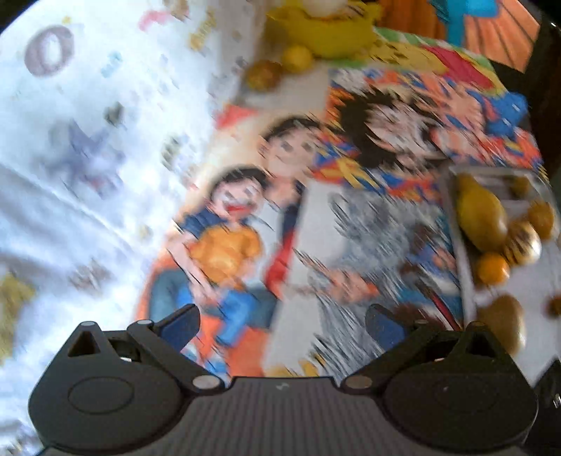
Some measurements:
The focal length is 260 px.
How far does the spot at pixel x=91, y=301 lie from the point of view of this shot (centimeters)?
approx. 16.2 cm

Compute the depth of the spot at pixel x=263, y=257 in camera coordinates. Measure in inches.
approx. 10.5 in

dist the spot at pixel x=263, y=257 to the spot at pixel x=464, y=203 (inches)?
approx. 8.4 in

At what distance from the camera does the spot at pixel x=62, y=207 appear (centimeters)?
approx. 12.7 cm

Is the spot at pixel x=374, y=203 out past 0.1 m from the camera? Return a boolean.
true

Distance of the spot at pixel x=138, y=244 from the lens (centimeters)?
approx. 20.5 cm

